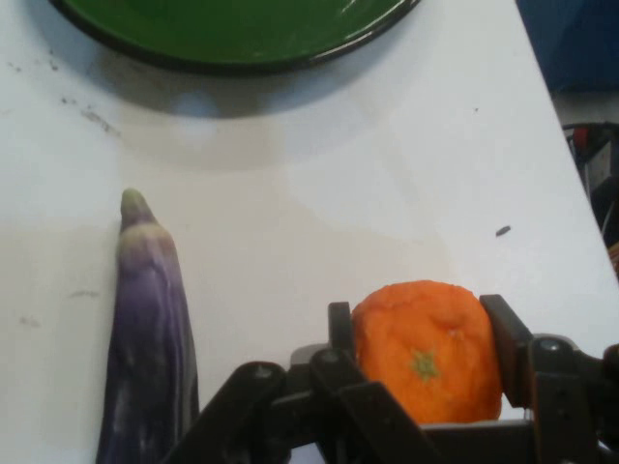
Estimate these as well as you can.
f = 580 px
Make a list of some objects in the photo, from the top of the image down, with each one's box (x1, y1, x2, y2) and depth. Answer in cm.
1. green plate: [50, 0, 420, 73]; 30.1 cm
2. purple eggplant: [96, 189, 198, 464]; 20.6 cm

